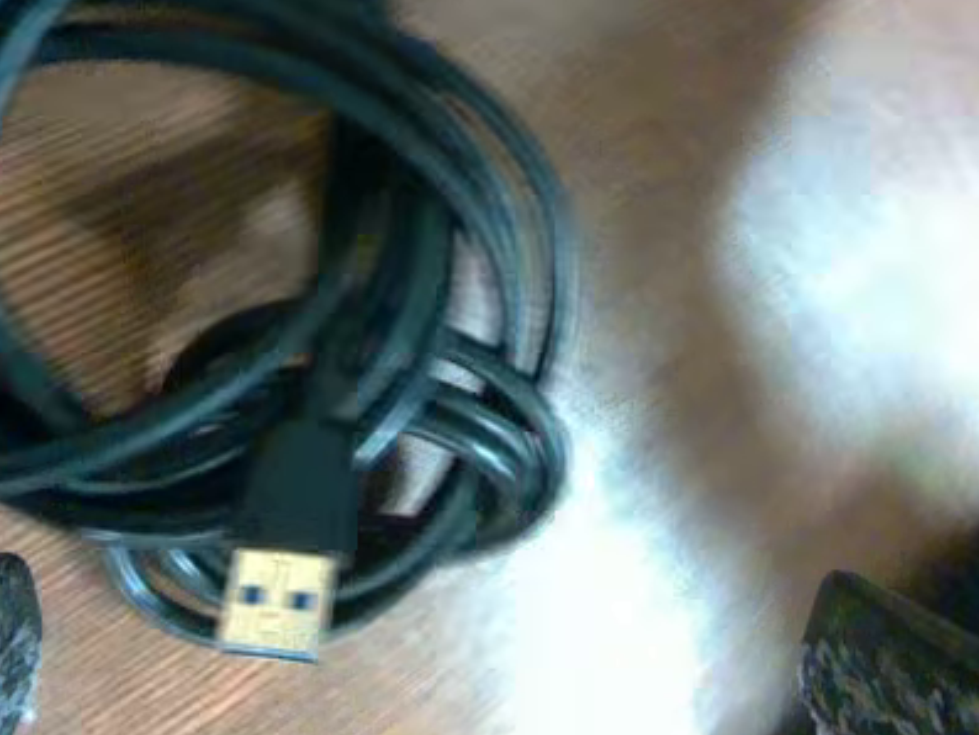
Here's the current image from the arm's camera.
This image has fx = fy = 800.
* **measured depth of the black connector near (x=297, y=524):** 4.0 in
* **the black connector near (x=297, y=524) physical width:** 0.6 in
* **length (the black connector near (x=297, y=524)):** 1.2 in
